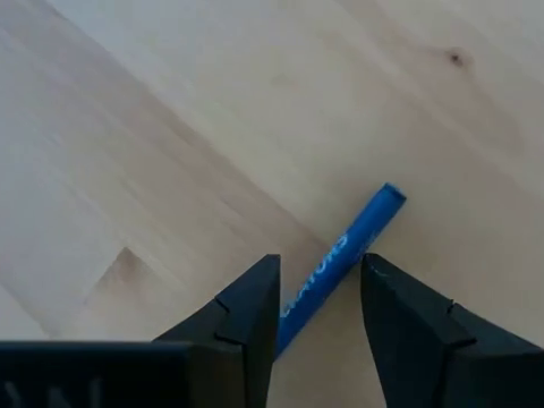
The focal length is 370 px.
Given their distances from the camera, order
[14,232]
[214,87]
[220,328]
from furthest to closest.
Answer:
[14,232], [214,87], [220,328]

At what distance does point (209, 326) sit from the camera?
63 mm

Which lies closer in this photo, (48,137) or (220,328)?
(220,328)

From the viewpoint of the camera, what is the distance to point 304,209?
0.11 meters

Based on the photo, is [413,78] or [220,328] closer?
[220,328]

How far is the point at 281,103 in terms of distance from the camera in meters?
0.11

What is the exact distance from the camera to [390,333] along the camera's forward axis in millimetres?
80

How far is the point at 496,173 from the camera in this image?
0.315 ft

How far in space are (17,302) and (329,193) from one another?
0.395 ft

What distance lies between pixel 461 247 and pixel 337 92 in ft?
0.18

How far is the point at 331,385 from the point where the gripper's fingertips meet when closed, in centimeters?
3.5

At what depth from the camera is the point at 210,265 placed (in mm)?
118

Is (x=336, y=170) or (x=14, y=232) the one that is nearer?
(x=336, y=170)

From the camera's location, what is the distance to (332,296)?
0.11 meters

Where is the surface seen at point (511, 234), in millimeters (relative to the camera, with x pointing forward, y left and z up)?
(96, -65, -8)

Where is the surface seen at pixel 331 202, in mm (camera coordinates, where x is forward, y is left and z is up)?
(107, -18, 0)

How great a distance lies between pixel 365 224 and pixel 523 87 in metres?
0.06

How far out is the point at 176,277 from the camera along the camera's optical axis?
0.12 metres

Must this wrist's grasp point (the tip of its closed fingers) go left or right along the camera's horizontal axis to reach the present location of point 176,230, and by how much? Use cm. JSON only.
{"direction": "left", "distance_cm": 4.6}

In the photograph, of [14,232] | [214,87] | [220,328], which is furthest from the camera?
[14,232]

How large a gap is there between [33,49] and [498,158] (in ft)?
0.50

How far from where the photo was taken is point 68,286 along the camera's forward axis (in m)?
0.13

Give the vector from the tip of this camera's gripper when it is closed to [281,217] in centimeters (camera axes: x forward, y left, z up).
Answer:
(0.3, 1.3, 1.6)

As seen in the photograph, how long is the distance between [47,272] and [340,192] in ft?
0.35

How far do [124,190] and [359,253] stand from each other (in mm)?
79

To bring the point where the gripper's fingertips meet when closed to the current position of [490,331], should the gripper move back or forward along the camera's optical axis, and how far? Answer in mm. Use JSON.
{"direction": "back", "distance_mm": 49}

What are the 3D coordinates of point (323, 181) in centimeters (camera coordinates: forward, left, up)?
(10.8, -1.5, 0.6)
